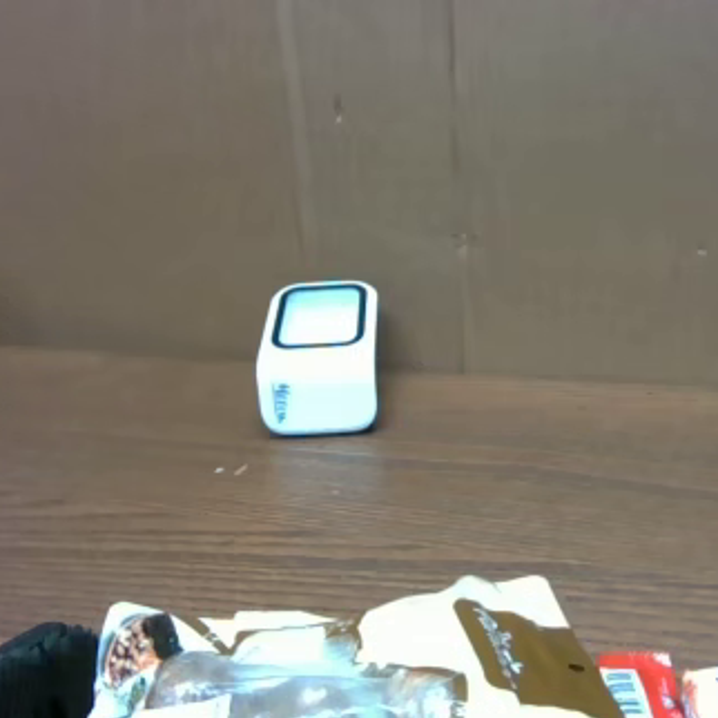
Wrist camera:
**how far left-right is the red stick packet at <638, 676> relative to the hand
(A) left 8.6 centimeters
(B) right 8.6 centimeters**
(B)

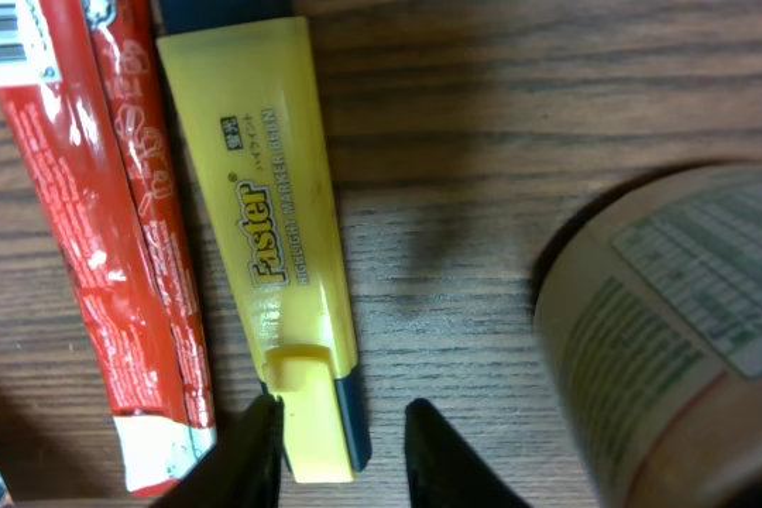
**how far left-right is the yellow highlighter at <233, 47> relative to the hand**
left 1.9 centimeters

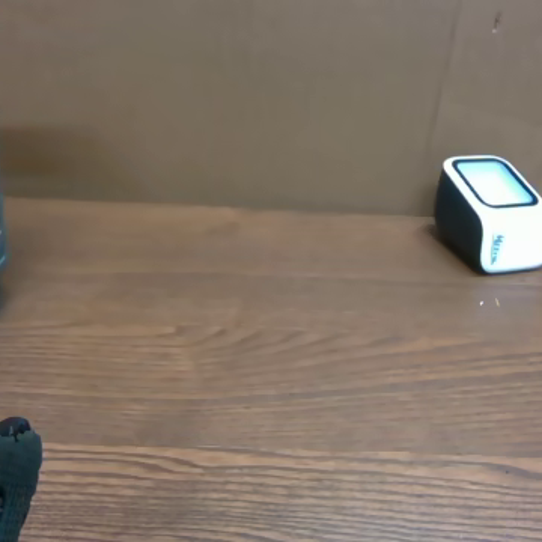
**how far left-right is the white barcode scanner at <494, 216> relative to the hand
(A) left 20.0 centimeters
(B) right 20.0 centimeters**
(B)

